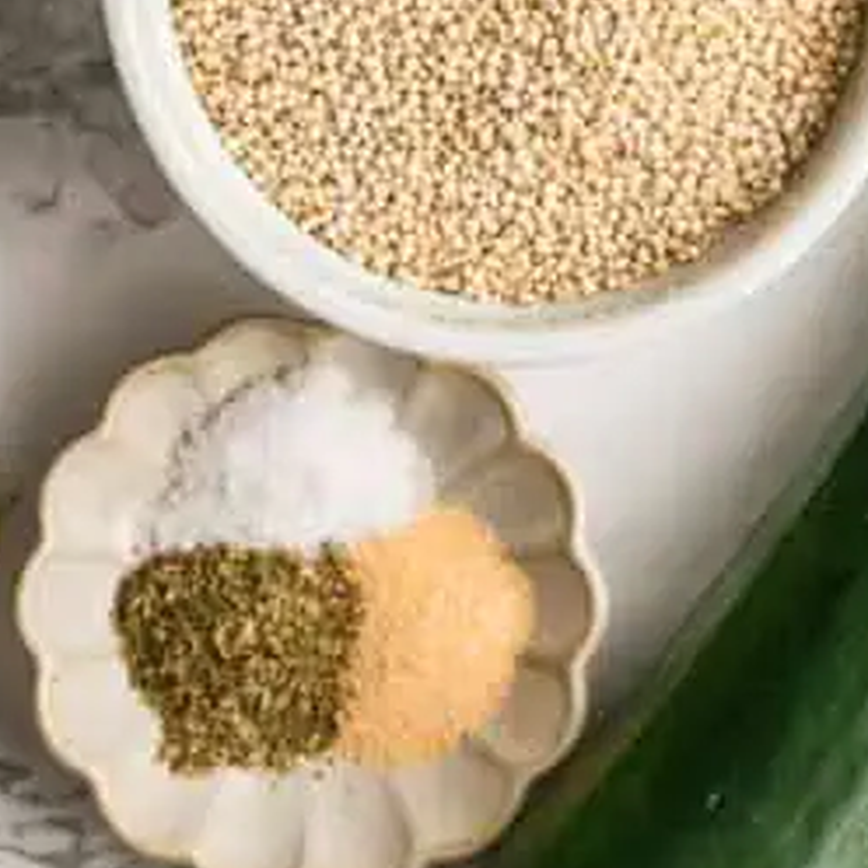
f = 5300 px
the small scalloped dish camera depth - 0.719 meters.
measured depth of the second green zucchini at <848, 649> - 0.689 meters.
